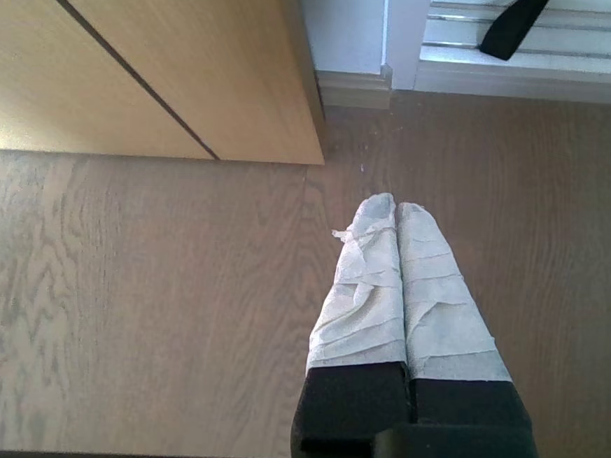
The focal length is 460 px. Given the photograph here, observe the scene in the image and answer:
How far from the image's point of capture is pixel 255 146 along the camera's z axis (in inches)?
23.30

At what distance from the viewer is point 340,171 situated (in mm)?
649

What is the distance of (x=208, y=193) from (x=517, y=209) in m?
0.440

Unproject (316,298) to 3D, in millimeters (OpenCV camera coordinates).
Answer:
(17, 95, 624)

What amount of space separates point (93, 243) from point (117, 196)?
7.5 centimetres

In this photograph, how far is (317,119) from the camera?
0.525 metres

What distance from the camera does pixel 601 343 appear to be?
56.6cm

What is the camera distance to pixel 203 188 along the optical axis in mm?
673

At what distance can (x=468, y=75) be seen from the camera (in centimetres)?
61.3

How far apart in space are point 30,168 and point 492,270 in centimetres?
68.7

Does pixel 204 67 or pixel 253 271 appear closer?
pixel 204 67

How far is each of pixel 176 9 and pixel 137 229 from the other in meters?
0.405

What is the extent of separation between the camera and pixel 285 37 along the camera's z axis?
1.146 ft

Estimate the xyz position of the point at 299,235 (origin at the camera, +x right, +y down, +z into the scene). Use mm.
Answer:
(-7, 10, 643)

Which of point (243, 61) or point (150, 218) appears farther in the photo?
point (150, 218)

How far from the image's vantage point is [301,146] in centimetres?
57.7

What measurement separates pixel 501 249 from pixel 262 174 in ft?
1.162

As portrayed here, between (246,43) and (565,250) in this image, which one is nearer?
(246,43)

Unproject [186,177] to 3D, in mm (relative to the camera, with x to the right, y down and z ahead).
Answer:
(-171, -75, 679)

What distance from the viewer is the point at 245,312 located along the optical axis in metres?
0.634

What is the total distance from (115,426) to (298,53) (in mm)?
543
